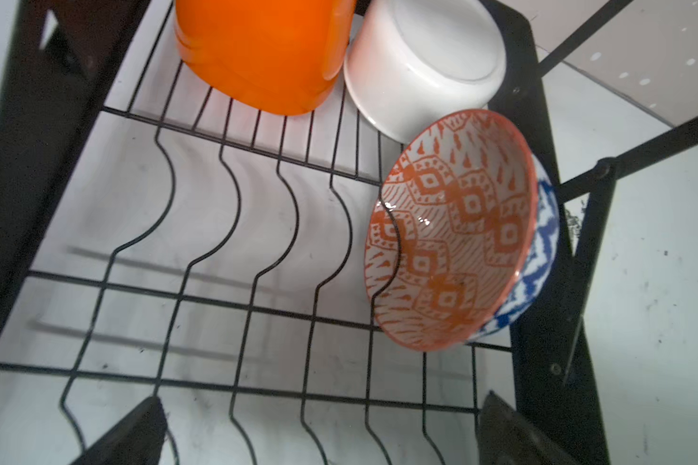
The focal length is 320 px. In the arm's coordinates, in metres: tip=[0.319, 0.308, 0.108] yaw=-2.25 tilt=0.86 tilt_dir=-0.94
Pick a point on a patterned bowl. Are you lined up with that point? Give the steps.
Patterned bowl: pixel (455, 230)
Where the gripper would land if lowered vertically: (271, 386)
Offset right in the picture ≈ 0.100 m
Offset up in the picture ≈ 0.081 m
Picture right, in the arm's axes = (cos(yaw), sin(yaw)) = (cos(-2.25), sin(-2.25)) = (-0.628, -0.778)
Picture up, in the arm's axes = (-sin(yaw), cos(yaw)) = (0.778, -0.628)
Move = offset right × picture right + offset up × picture up = 0.100 × (-0.628, -0.778) + 0.081 × (0.778, -0.628) = (0.000, -0.129) m
Target = tip + move = (0.319, 0.308) + (0.000, -0.129) = (0.319, 0.179) m
Length of the move = √(0.000² + (-0.129)²) = 0.129 m
Lined up (within 0.02 m)? 0.129 ≥ 0.02, so no
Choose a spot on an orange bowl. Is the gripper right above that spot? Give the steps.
Orange bowl: pixel (263, 28)
Where the gripper would land if lowered vertically: (271, 386)
Offset right in the picture ≈ -0.023 m
Offset up in the picture ≈ 0.164 m
Picture right, in the arm's axes = (cos(yaw), sin(yaw)) = (cos(-2.25), sin(-2.25)) = (-0.628, -0.778)
Picture up, in the arm's axes = (-sin(yaw), cos(yaw)) = (0.778, -0.628)
Move = offset right × picture right + offset up × picture up = -0.023 × (-0.628, -0.778) + 0.164 × (0.778, -0.628) = (0.142, -0.085) m
Target = tip + move = (0.319, 0.308) + (0.142, -0.085) = (0.461, 0.223) m
Length of the move = √(0.142² + (-0.085)²) = 0.165 m
Lined up (within 0.02 m)? 0.165 ≥ 0.02, so no
